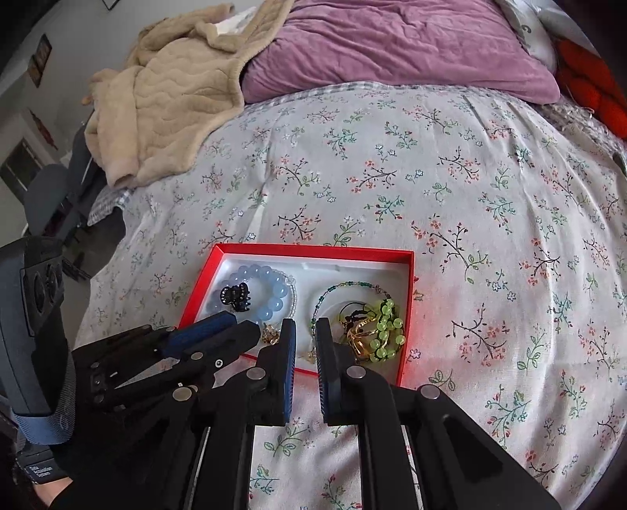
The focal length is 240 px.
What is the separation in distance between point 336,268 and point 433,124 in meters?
0.257

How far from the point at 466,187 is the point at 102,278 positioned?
767mm

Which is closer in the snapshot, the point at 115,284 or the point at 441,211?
the point at 441,211

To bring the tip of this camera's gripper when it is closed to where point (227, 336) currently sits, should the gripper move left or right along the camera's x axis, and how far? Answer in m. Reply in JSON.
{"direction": "left", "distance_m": 0.050}

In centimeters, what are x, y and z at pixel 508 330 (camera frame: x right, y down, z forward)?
(16.6, 5.5, 14.1)

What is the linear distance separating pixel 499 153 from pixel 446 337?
245 millimetres

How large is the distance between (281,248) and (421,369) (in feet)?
0.497

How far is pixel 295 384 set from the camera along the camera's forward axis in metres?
0.186

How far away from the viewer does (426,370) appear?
0.157m

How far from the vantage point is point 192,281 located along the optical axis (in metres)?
0.282

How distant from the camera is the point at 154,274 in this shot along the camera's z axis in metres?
0.323

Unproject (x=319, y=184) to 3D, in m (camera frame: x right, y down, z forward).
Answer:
(0.016, -0.103, 0.299)

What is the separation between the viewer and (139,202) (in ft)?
1.760

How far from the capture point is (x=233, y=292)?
0.194 m

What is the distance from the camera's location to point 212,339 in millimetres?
134

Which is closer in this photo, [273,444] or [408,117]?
[273,444]

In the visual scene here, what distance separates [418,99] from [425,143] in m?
0.114

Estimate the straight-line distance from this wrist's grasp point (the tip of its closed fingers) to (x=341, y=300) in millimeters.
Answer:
58

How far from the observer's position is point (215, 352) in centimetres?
12.6

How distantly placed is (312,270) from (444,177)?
195 millimetres

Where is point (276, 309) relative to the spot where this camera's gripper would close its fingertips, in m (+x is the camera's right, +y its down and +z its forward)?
(-0.026, 0.000, 0.061)

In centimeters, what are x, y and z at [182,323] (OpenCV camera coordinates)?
(-11.0, 5.2, 19.0)

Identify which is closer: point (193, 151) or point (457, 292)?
point (457, 292)

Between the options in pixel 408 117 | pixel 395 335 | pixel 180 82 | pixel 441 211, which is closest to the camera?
pixel 395 335

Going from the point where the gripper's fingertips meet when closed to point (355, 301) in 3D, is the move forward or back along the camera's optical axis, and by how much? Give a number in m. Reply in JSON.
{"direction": "forward", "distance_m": 0.047}

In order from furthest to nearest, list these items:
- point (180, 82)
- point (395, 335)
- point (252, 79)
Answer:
point (180, 82), point (252, 79), point (395, 335)

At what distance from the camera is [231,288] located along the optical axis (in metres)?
0.196
